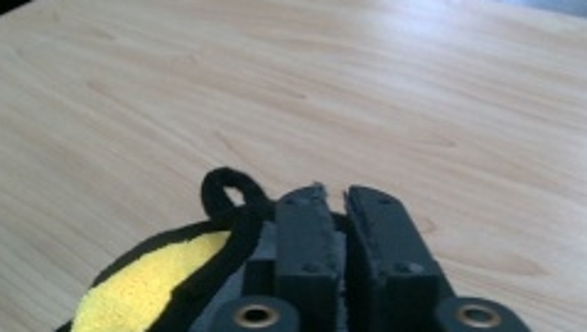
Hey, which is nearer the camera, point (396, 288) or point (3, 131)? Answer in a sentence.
It's point (396, 288).
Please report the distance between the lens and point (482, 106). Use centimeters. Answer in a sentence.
It's roughly 32.4 centimetres from the lens.
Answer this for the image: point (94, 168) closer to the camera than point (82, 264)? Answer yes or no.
no
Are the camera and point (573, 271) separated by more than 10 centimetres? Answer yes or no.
yes
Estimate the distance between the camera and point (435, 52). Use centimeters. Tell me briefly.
Estimated at 37.6 centimetres.
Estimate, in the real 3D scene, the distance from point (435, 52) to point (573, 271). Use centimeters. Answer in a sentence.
The distance is about 19.4 centimetres.
